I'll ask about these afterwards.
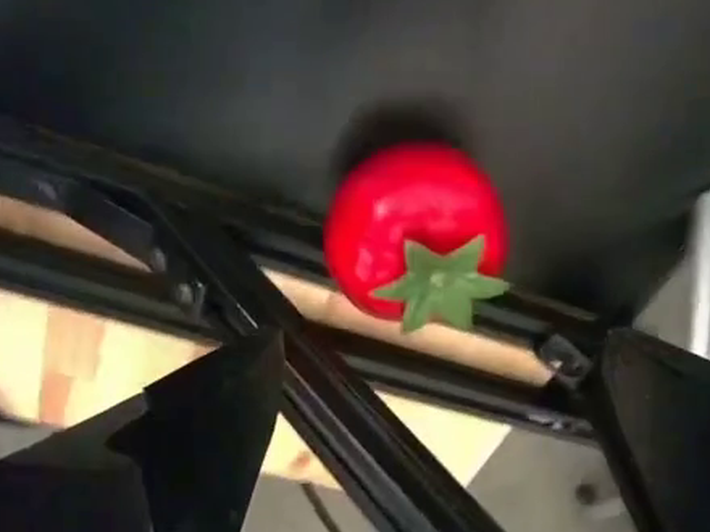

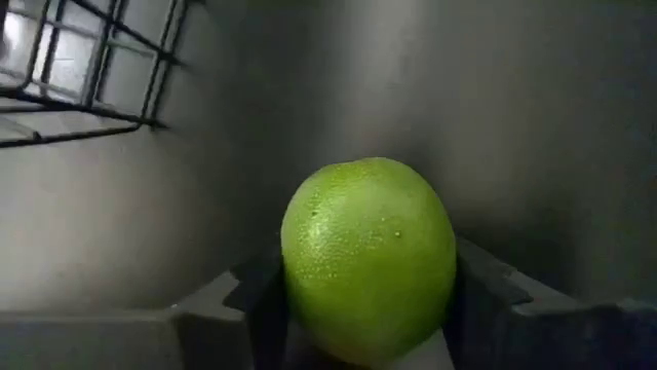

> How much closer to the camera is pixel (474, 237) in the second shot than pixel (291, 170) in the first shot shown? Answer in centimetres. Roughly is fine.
12
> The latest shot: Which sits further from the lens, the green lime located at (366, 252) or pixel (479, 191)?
pixel (479, 191)
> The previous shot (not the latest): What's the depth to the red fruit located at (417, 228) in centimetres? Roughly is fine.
18
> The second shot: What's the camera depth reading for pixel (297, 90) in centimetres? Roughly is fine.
12
